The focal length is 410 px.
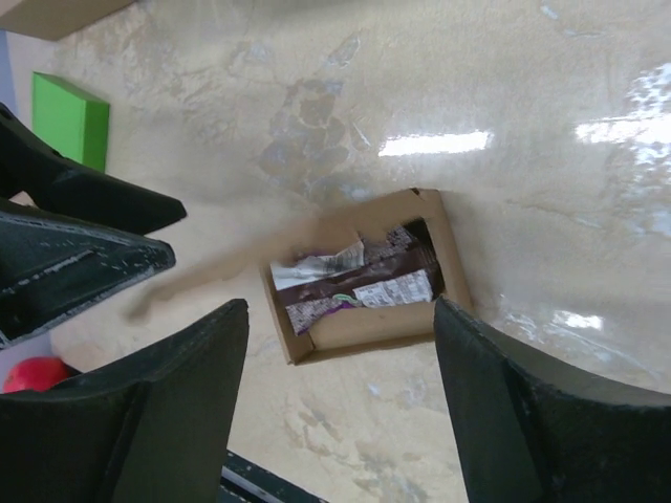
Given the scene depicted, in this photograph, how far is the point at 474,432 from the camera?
10.3 centimetres

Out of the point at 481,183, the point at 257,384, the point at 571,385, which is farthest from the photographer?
the point at 257,384

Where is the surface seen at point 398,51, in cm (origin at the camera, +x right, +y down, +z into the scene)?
(3.1, -11.8, 23.4)

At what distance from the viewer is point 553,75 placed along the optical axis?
0.628ft

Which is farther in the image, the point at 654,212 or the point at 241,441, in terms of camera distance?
the point at 241,441

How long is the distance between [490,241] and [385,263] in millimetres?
58

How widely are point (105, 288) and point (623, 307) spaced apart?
246 mm

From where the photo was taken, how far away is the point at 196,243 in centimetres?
37.3

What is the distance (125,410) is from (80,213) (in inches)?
9.14

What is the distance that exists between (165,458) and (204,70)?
326 mm

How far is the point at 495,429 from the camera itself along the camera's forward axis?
0.089 m

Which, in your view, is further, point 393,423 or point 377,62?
point 393,423

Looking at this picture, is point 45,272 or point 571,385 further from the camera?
point 45,272

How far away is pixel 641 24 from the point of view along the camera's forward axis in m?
0.171

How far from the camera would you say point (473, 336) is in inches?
4.11

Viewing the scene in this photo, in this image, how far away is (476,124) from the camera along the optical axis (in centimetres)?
21.5

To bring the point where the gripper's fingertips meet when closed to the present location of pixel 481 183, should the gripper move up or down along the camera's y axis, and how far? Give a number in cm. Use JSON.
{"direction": "up", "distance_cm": 5.7}

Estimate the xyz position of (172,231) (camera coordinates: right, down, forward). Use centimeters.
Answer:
(-16.4, -2.6, 39.3)

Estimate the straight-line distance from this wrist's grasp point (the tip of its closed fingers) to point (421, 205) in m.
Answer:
0.088

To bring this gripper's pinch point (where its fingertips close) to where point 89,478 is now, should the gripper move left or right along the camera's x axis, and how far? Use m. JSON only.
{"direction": "left", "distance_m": 0.036}

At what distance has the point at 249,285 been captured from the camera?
34.0 cm

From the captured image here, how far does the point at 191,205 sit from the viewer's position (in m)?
0.370

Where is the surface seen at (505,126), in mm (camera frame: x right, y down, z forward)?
(82, -66, 207)

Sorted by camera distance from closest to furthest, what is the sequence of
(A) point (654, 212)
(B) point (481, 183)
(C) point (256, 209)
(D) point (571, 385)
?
(D) point (571, 385) < (A) point (654, 212) < (B) point (481, 183) < (C) point (256, 209)

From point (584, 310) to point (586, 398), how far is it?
163 millimetres

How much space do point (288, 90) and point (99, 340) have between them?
42.9cm

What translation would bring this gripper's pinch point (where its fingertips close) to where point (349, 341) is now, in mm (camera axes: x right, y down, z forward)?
(5, 40, 137)
